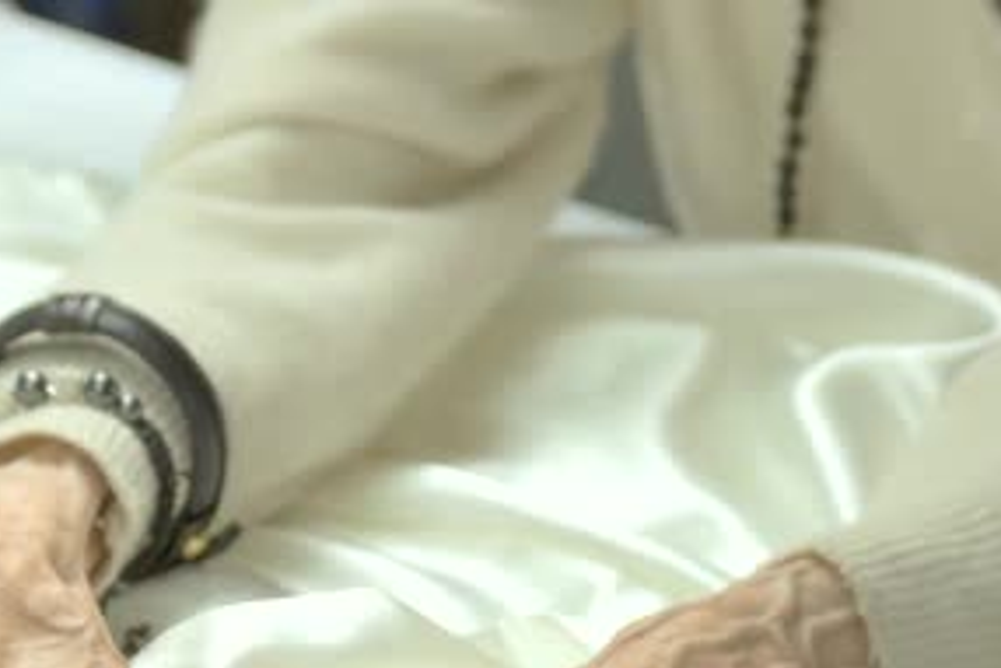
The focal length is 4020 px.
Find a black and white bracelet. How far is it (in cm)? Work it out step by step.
Pixel: (117, 389)
Endpoints: (5, 320), (236, 529)
Apparent span = √((236 - 5)² + (529 - 320)²) = 312 px
Physical span ≈ 7.0 cm
Depth = focal length × physical span / apparent span = 4020 × 7.0 / 312 = 90.2 cm
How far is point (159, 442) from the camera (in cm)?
88.9
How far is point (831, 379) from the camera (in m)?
1.01
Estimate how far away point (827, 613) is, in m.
0.85
